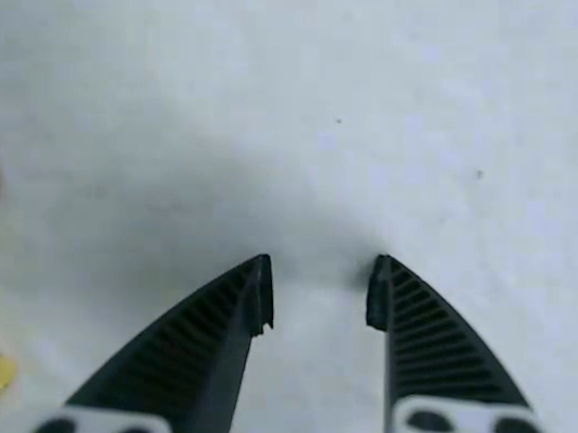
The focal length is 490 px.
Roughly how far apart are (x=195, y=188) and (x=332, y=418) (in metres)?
0.08

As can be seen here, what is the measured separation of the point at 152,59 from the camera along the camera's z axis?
0.11 meters

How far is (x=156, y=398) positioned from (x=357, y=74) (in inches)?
3.16

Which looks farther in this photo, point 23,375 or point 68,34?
point 23,375

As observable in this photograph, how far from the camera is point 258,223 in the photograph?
0.13m

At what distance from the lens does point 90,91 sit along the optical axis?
0.376ft

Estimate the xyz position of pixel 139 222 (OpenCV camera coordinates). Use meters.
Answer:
(-0.038, 0.002, 0.127)

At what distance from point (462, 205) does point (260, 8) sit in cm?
7.0

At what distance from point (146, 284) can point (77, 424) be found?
0.06 metres

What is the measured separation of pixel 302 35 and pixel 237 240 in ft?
0.18

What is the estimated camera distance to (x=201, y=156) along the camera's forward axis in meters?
0.12

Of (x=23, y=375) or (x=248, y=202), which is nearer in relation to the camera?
(x=248, y=202)

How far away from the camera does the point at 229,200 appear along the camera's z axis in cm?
12.4

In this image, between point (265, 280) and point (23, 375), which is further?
point (23, 375)

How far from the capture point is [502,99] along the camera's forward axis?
0.12 m

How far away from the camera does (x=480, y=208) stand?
127 millimetres

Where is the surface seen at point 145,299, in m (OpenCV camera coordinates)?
(-0.040, 0.023, 0.137)

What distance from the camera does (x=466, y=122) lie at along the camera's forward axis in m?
0.12

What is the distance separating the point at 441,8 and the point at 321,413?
118mm

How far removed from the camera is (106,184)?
0.407ft

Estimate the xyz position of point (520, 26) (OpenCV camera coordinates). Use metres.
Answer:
(0.052, -0.043, 0.109)
